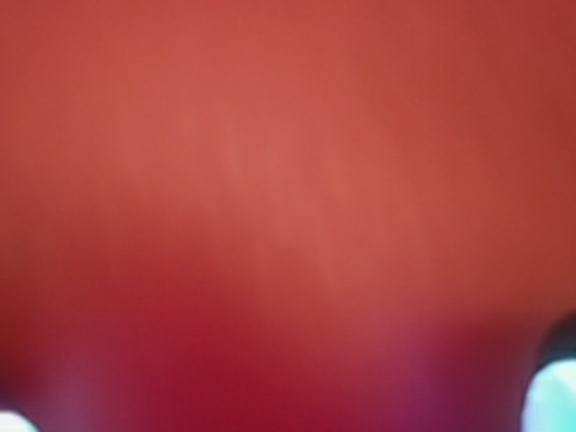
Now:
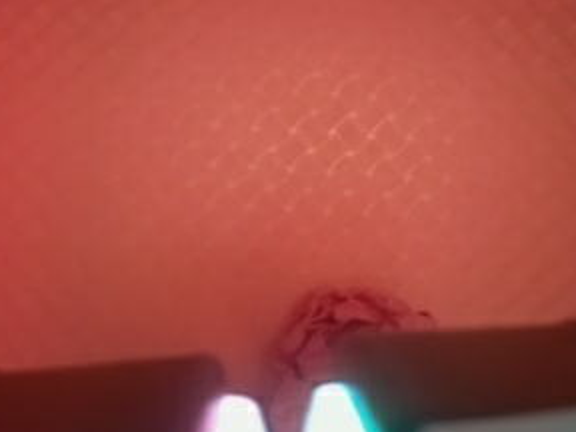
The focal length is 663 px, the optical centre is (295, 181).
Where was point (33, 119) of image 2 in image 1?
out of view
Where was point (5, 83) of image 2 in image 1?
out of view
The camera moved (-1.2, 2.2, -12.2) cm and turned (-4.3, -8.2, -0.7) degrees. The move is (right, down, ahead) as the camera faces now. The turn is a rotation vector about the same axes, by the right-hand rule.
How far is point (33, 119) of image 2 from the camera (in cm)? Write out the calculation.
Same point in image 1: out of view, so can't triangulate
Depth by eye: about 19.6 cm
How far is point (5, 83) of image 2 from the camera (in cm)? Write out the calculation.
Same point in image 1: out of view, so can't triangulate
Depth by eye: about 19.6 cm
